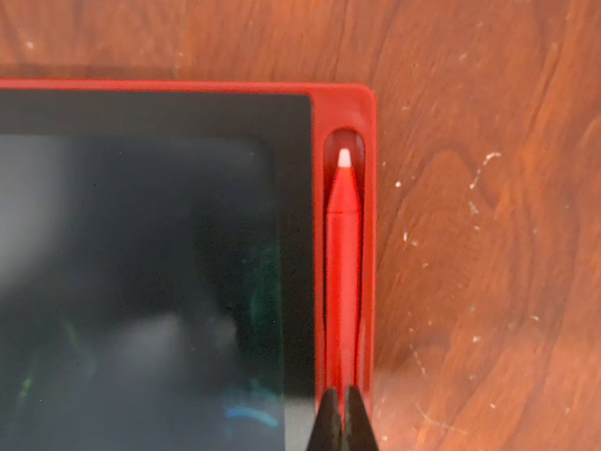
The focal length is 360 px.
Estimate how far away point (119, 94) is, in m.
0.081
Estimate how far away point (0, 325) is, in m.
0.092
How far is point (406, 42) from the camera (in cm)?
8.2
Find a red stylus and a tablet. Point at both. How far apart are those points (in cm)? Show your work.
Red stylus: pixel (345, 205), depth: about 8.4 cm
Tablet: pixel (85, 230), depth: about 8.7 cm
Difference in the image plane: about 6.3 cm
Depth difference = 8.7 - 8.4 = 0.3 cm
Straight-line distance = sqrt(difference in the image plane^2 + depth difference^2) = sqrt(6.3^2 + 0.3^2) = 6.3 cm
